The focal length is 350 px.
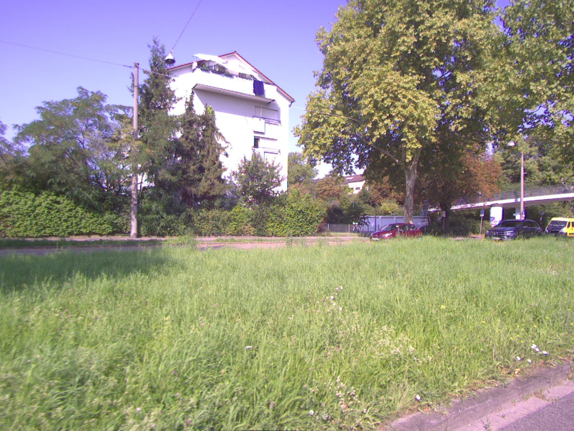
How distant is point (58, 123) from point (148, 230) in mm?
8327

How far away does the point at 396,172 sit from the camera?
3531 cm

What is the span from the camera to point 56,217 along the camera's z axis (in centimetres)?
2084

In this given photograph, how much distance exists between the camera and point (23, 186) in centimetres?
2012

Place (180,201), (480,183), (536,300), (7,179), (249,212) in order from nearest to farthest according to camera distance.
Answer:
(536,300) < (7,179) < (180,201) < (249,212) < (480,183)

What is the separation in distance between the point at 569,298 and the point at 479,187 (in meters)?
41.8

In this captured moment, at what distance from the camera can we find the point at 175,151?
25.0 m

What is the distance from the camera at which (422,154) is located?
36.5 metres

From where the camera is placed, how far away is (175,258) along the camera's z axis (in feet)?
23.5

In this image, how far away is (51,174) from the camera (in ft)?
67.4

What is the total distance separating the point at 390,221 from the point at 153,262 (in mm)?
51945

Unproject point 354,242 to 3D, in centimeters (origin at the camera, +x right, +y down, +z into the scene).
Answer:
(198, 78, 1056)

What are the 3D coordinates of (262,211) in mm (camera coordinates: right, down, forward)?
(-2041, -286, 28602)

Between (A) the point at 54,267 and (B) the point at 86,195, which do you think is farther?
(B) the point at 86,195

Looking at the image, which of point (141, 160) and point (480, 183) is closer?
point (141, 160)

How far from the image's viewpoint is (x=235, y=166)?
32769mm

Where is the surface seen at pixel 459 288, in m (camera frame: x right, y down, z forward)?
(2.59, 1.05, 5.44)

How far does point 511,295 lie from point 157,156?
22.1m

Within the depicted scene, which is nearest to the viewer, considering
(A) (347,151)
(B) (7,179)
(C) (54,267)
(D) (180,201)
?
(C) (54,267)

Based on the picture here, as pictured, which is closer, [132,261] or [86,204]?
[132,261]

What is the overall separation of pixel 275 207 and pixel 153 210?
9869 mm

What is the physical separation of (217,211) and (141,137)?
24.0 ft

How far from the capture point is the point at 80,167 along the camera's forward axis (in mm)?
20145
